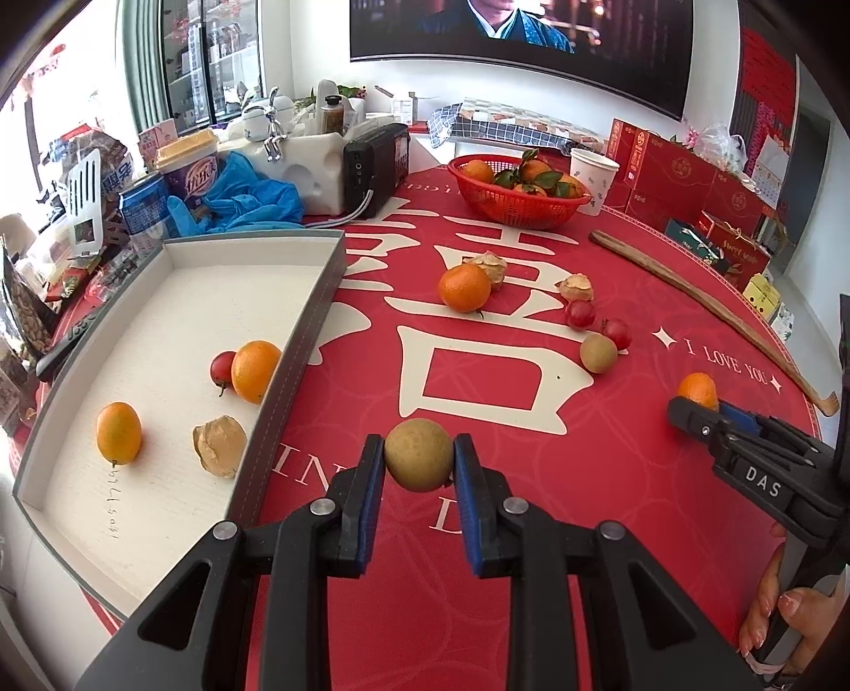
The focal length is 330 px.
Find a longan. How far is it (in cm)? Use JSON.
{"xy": [418, 461], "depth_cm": 10.4}
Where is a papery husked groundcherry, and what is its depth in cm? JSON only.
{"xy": [219, 445], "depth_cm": 13.3}
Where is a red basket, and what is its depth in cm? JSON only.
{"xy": [518, 205], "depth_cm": 28.8}
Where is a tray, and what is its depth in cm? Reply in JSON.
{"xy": [298, 340], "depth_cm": 17.7}
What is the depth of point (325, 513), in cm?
7.4
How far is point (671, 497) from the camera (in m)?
0.138
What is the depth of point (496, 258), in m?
0.239
